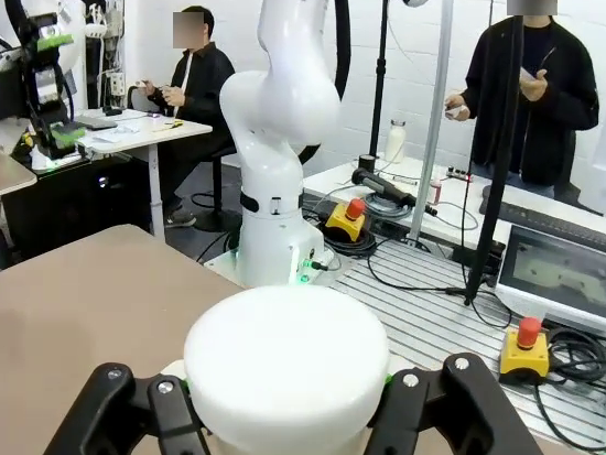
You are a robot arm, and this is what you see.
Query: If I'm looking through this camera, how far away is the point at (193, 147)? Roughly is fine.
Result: The point at (193, 147) sits about 2169 mm away.
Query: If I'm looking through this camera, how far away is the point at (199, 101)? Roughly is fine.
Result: The point at (199, 101) sits about 2048 mm away.
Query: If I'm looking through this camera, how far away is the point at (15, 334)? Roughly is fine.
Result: The point at (15, 334) sits about 398 mm away.
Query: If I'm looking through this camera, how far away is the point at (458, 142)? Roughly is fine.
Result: The point at (458, 142) sits about 2311 mm away.
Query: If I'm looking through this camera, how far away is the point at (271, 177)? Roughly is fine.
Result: The point at (271, 177) sits about 675 mm away.
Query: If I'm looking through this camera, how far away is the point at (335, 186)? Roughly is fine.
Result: The point at (335, 186) sits about 1152 mm away.
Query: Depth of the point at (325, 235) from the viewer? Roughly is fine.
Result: The camera is 934 mm from the point at (325, 235).
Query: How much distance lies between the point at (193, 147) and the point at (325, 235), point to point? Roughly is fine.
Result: It comes to 1484 mm.
